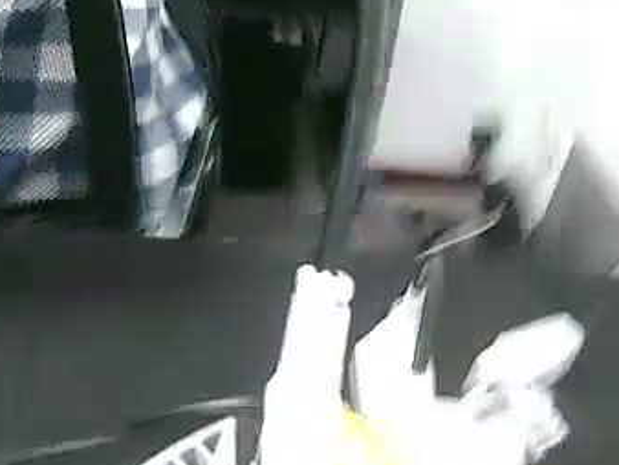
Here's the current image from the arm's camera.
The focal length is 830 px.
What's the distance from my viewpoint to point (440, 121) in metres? 1.524 metres
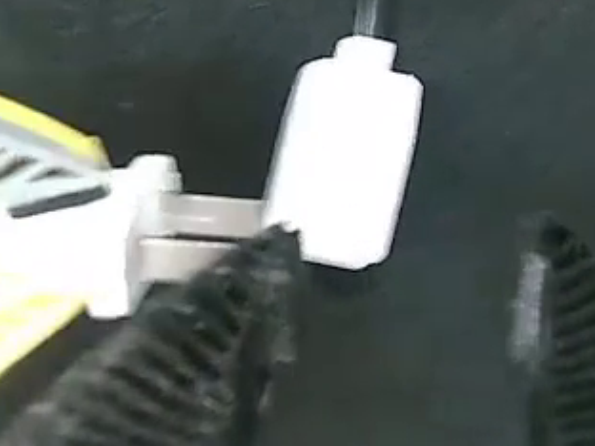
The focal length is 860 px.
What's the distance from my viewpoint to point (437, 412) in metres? 0.255 metres
